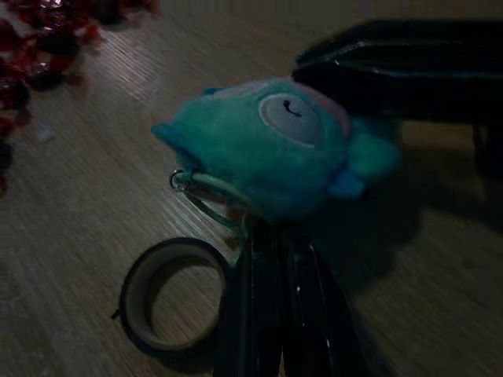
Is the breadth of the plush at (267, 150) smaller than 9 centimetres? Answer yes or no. Yes
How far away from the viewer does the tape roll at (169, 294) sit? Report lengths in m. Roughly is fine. About 0.13 metres
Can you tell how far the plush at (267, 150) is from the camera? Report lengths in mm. About 96 millimetres
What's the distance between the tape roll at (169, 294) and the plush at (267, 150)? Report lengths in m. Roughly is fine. About 0.08 metres
